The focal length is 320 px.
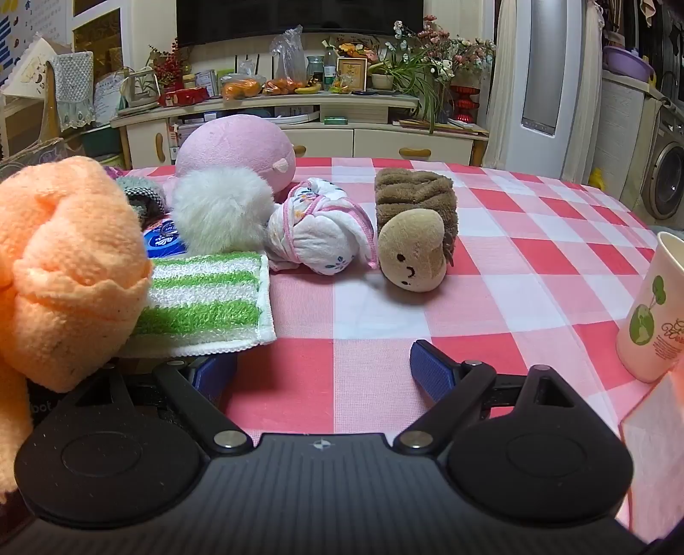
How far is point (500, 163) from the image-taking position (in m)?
1.16

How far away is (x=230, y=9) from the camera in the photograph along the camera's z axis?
3.415 feet

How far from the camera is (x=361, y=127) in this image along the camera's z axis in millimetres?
1156

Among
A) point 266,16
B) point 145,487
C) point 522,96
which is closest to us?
point 145,487

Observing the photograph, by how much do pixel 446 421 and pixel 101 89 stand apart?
203.5cm

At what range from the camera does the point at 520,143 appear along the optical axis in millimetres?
1050

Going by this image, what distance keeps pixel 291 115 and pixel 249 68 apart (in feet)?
1.16

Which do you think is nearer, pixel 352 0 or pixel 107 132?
pixel 352 0

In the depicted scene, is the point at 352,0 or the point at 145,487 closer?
the point at 145,487

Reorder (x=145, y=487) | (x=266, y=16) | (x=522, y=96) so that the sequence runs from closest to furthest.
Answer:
(x=145, y=487) < (x=522, y=96) < (x=266, y=16)

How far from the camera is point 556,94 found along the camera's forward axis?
0.85m

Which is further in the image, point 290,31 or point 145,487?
point 290,31

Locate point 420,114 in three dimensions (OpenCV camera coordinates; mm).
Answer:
(388, -662, 1162)

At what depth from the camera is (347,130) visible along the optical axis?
1.17 meters

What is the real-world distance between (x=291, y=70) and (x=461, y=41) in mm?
760

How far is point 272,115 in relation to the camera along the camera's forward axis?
1231mm

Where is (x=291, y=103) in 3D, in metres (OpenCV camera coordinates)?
(-0.143, -0.675, 1.127)

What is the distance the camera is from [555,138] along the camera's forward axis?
94.1cm

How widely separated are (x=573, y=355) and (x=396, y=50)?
4.865 feet

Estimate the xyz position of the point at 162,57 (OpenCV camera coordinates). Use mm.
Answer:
(-842, -1107, 1182)

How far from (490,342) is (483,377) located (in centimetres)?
6.0

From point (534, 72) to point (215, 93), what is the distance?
4.435ft

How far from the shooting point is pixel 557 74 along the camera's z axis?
79.7 cm
